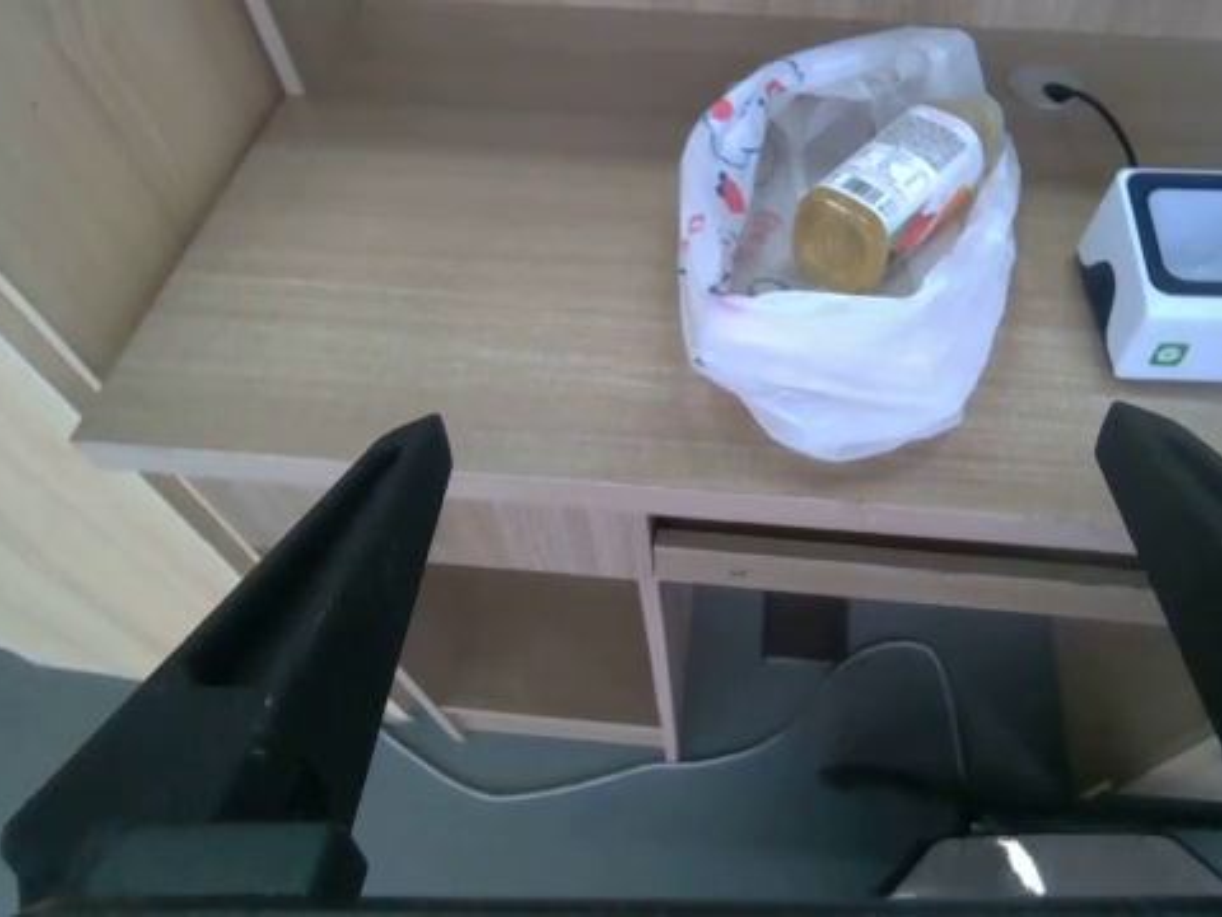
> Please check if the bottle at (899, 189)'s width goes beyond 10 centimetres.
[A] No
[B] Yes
A
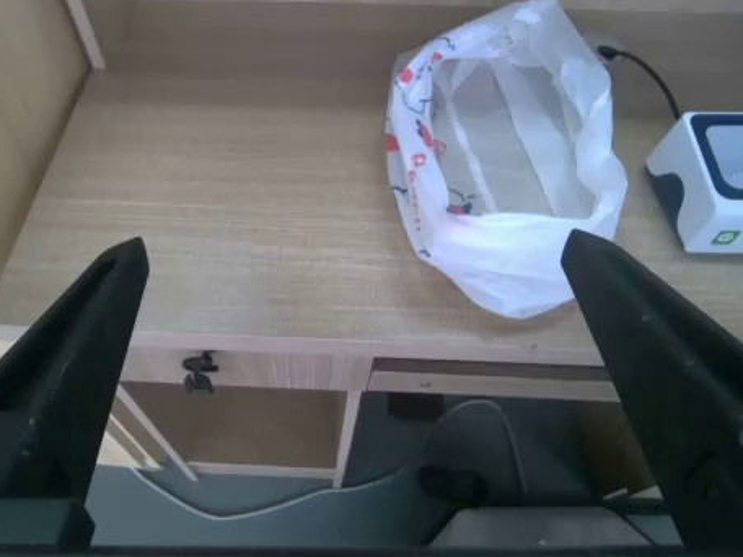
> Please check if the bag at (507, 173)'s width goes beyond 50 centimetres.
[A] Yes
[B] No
B
